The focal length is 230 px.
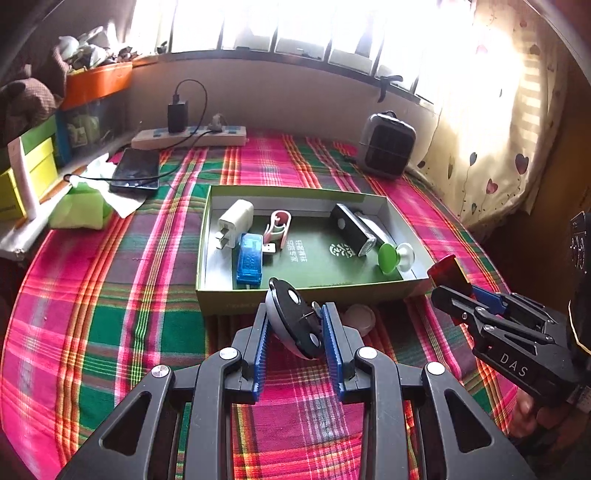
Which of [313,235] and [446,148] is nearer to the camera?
[313,235]

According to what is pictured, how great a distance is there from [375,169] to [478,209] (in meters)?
0.385

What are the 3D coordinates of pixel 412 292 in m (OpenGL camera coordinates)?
(0.125, -0.044, -0.217)

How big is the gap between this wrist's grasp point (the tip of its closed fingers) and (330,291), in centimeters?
5.2

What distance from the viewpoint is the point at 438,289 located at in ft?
0.516

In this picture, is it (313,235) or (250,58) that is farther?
(250,58)

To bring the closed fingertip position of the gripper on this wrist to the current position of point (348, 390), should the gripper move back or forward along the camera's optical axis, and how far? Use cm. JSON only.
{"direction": "back", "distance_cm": 6.7}

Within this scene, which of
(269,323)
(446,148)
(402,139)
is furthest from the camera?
(446,148)

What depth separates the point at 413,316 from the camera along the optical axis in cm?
21.0

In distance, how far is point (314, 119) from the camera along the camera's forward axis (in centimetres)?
53.8

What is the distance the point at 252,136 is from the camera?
1.602 ft

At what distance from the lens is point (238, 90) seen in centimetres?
46.0

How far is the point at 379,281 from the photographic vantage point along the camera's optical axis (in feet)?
0.771

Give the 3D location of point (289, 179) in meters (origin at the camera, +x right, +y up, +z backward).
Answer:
(-0.009, 0.116, -0.356)

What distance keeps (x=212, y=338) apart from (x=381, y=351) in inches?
5.65

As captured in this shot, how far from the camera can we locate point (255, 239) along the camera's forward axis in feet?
0.718

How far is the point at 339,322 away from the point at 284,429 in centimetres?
9.7

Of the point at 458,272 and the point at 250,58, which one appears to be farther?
the point at 250,58

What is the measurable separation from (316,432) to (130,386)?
0.140 metres

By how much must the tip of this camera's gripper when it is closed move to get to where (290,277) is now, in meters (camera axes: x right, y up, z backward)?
(-0.004, 0.010, -0.084)

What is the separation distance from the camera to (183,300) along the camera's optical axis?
176 mm

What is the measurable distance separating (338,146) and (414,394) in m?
0.599

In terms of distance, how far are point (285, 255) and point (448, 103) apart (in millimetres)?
674

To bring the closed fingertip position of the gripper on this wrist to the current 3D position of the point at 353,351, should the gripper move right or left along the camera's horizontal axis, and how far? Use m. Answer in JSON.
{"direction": "right", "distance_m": 0.023}

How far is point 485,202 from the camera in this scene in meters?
0.498

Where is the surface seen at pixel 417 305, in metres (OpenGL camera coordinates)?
(0.137, -0.061, -0.221)

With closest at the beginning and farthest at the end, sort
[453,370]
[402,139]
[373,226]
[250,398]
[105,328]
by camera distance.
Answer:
[250,398], [105,328], [453,370], [373,226], [402,139]
